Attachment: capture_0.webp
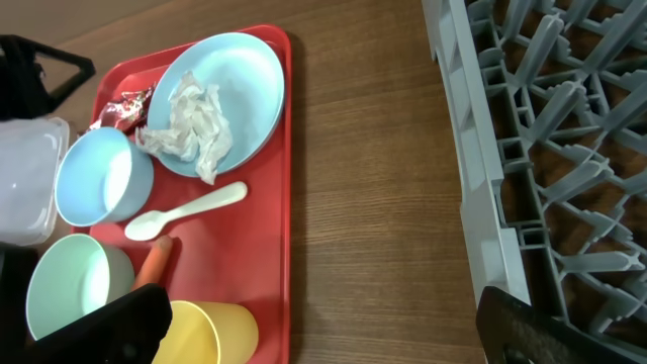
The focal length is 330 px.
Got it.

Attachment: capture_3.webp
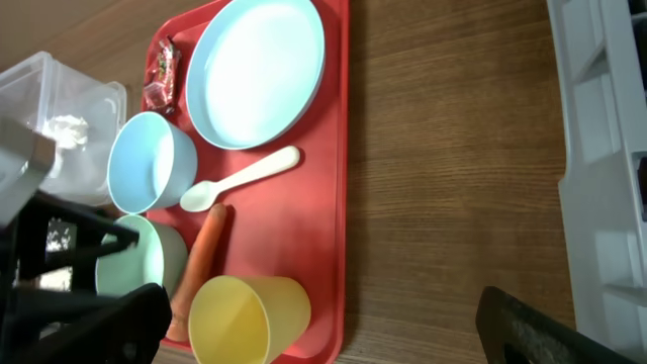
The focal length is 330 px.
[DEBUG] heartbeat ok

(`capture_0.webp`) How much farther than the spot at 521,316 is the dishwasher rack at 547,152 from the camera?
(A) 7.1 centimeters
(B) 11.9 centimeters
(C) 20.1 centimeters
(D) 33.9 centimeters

C

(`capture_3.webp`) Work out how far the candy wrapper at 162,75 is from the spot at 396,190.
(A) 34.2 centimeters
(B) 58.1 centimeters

A

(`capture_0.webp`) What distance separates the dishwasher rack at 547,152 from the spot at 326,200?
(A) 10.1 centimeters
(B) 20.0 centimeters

B

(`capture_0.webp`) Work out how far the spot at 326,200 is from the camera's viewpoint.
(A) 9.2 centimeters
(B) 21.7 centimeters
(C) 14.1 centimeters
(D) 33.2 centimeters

D

